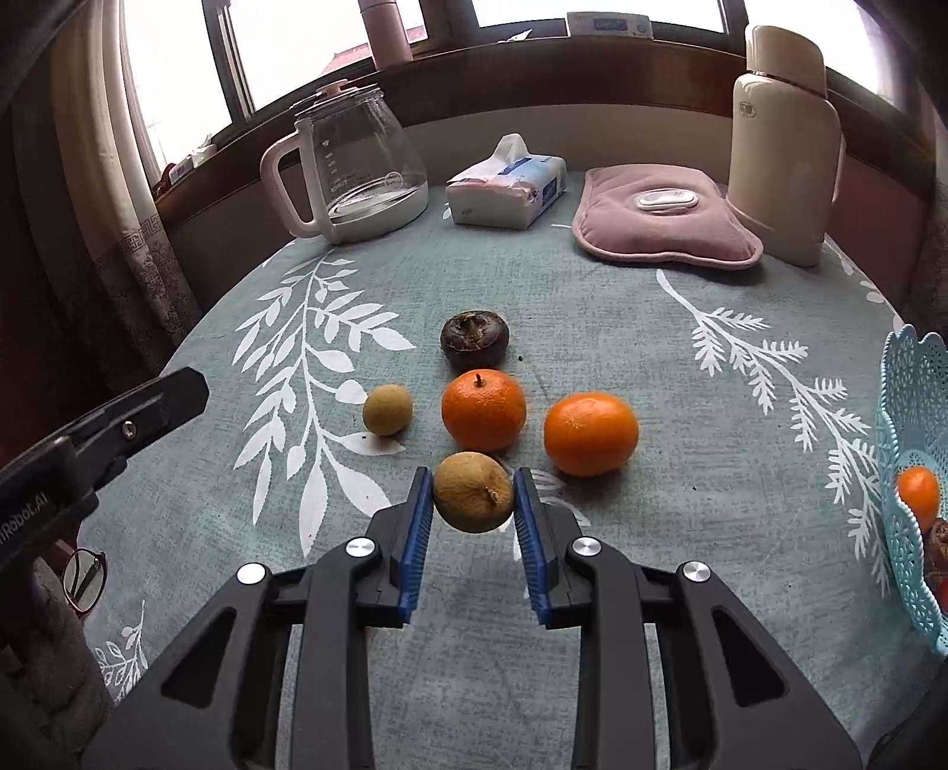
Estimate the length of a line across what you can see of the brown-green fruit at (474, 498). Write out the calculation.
True span ≈ 2.6 cm
Endpoints: (474, 452), (474, 532)
Apparent span = 532 − 452 = 80 px
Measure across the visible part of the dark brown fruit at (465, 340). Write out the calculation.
True span ≈ 4.0 cm
Endpoints: (441, 344), (509, 335)
Apparent span = √((509 − 441)² + (344 − 335)²) = 69 px
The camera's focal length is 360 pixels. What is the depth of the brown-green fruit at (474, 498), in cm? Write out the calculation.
Depth = focal length × true span ÷ apparent span = 360 × 2.6 ÷ 80 = 11.7 cm
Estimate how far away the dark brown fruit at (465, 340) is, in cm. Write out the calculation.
Depth = focal length × true span ÷ apparent span = 360 × 4.0 ÷ 69 = 20.9 cm
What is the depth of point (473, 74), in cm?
39.6
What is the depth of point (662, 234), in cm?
24.1
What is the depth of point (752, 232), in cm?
25.4
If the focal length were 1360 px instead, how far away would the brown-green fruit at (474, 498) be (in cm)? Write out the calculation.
Depth = focal length × true span ÷ apparent span = 1360 × 2.6 ÷ 80 = 44.2 cm
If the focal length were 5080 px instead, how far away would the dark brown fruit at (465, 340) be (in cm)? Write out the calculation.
Depth = focal length × true span ÷ apparent span = 5080 × 4.0 ÷ 69 = 294.5 cm
